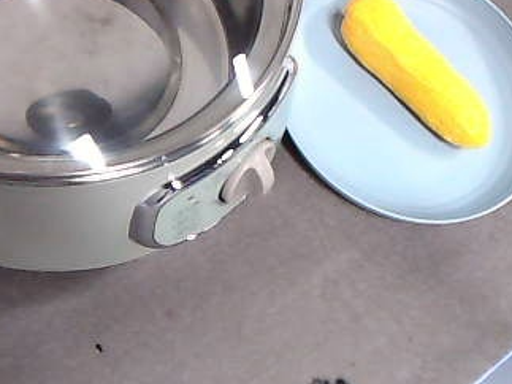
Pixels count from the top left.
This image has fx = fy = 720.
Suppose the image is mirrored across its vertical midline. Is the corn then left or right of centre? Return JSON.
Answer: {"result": "left"}
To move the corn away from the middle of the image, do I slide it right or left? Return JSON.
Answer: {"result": "right"}
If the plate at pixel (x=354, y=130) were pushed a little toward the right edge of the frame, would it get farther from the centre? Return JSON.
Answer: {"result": "yes"}
